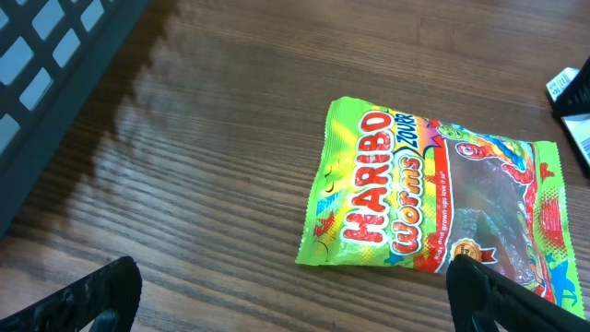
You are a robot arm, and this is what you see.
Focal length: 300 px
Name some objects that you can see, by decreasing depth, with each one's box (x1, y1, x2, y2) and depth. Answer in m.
green candy bag: [296, 97, 584, 317], 0.190 m
dark gray plastic basket: [0, 0, 148, 236], 0.185 m

